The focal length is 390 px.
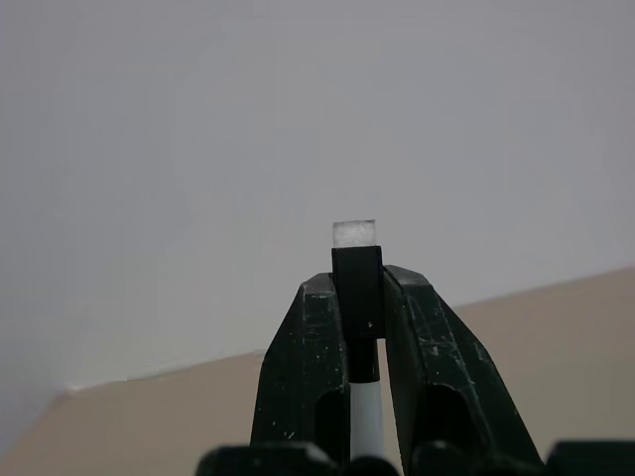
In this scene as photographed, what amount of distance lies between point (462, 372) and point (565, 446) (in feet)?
0.055

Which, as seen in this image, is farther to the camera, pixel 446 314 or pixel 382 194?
pixel 382 194

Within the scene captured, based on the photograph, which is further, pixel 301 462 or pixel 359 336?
pixel 359 336

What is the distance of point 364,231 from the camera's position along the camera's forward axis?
0.098 m

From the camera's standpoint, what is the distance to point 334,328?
7.1 cm

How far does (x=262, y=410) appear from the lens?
6.0 centimetres

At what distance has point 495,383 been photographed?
61 millimetres

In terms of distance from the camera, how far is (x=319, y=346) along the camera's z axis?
0.068 m

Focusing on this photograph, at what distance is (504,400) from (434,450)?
1.4 centimetres

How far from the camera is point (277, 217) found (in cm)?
56.6

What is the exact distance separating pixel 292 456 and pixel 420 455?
2.0 cm

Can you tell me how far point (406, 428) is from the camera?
6.9cm

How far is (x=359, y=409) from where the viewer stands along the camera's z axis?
95 millimetres

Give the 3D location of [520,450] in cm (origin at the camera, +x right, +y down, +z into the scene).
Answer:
(2.9, 3.0, 5.5)

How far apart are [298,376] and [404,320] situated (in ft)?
0.073

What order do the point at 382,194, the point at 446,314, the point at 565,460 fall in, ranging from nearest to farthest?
the point at 565,460, the point at 446,314, the point at 382,194

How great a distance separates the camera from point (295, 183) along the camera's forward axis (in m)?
0.558

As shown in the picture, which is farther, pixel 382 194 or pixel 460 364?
pixel 382 194

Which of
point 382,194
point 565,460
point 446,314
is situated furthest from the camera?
point 382,194

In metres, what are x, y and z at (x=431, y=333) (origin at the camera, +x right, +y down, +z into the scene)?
(0.020, 0.016, 0.068)

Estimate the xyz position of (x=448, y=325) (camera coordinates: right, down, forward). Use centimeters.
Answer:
(2.4, 1.5, 7.0)
